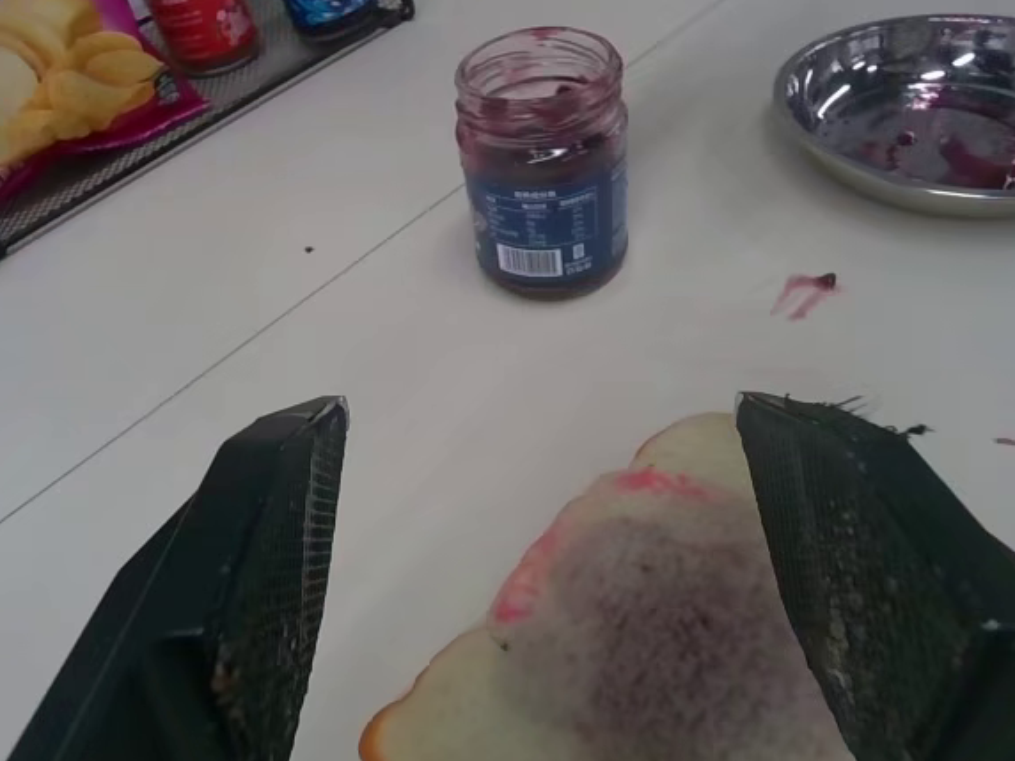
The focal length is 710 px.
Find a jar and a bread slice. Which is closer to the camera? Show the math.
Jar: at (543, 114), depth ~ 21.1 cm
Bread slice: at (634, 653), depth ~ 16.2 cm
Comparison: 16.2 < 21.1
Closer: bread slice
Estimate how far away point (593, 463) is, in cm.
21.3
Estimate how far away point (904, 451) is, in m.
0.072
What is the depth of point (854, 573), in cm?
7.2
